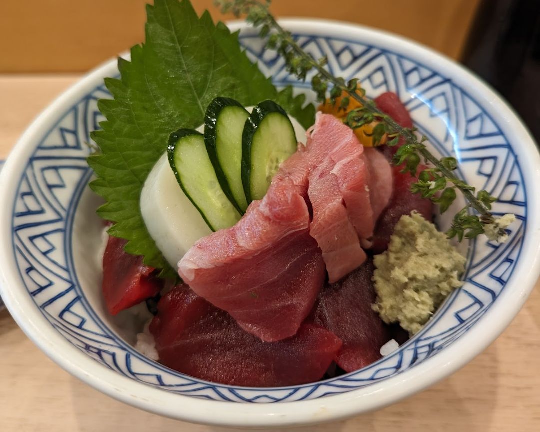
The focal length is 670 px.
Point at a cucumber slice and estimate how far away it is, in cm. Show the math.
Pixel: (227, 146)
Endpoints: (220, 97), (242, 213)
Size in pixels = √((242 - 220)² + (213 - 97)²) = 118 px
Actual size ≈ 3.3 cm
Distance from the camera = focal length × actual size / size in pixels = 670 × 3.3 / 118 = 18.7 cm
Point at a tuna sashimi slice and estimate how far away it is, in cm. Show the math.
Pixel: (236, 348)
Endpoints: (150, 326), (326, 367)
Size in pixels = √((326 - 150)² + (367 - 326)²) = 181 px
Actual size ≈ 5.0 cm
Distance from the camera = focal length × actual size / size in pixels = 670 × 5.0 / 181 = 18.5 cm
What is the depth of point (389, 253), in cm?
19.1
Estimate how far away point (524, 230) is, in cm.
17.7
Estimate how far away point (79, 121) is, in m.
0.22
